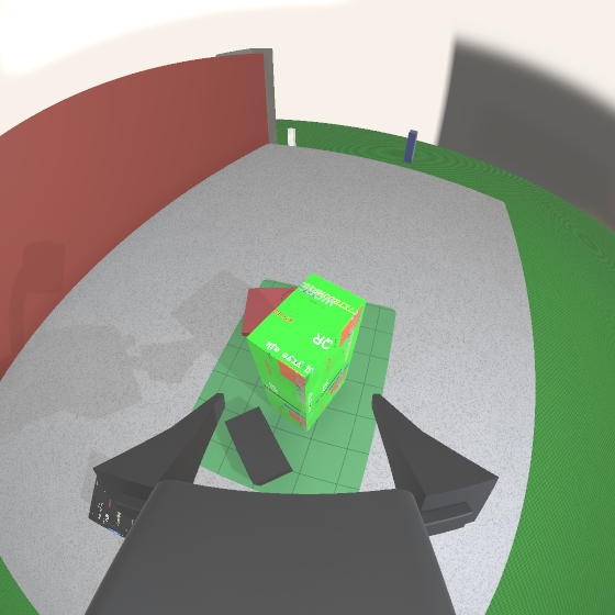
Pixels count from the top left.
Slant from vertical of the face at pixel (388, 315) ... 90 degrees
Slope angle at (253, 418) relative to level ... 0 degrees
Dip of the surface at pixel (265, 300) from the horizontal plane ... 0 degrees
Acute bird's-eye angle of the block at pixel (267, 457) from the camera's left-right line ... 61 degrees
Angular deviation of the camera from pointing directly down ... 39 degrees
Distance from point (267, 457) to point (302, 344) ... 16 cm
